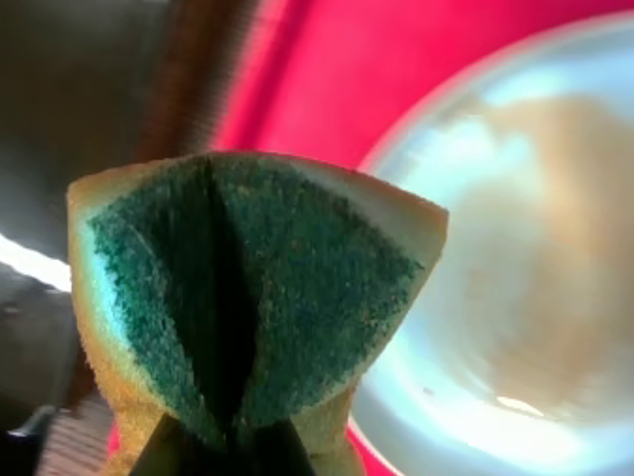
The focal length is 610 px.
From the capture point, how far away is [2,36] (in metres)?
0.192

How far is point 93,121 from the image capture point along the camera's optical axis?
0.667 ft

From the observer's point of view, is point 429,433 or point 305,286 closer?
point 305,286

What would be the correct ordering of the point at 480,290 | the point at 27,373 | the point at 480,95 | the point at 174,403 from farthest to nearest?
the point at 27,373
the point at 480,290
the point at 480,95
the point at 174,403

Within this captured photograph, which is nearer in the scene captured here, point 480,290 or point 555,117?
point 555,117

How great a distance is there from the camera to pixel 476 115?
0.201 meters

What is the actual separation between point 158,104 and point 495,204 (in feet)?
0.386

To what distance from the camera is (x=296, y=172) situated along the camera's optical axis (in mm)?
88

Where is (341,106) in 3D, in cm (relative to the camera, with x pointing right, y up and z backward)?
(0.8, 4.3, -20.1)

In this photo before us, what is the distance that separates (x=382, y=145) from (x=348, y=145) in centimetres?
1.1

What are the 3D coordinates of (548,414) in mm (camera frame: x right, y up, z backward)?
(86, -67, -247)

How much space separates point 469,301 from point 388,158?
6.1 centimetres

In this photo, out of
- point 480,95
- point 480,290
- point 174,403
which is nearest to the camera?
point 174,403

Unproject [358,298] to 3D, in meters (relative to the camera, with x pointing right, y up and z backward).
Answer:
(0.005, -0.008, -0.085)

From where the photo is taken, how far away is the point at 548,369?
0.785 ft

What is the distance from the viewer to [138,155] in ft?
0.683

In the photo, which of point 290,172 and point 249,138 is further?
point 249,138

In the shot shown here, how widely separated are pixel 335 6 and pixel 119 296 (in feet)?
0.456

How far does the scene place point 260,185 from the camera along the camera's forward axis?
3.33 inches

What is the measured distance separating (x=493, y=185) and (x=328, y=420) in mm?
138

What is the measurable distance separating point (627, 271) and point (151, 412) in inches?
7.46

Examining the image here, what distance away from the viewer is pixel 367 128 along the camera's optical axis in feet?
0.669

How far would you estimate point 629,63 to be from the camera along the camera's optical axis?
0.641 ft
